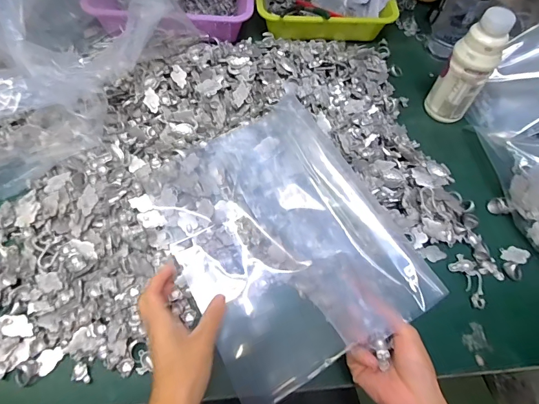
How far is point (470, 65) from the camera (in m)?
0.582
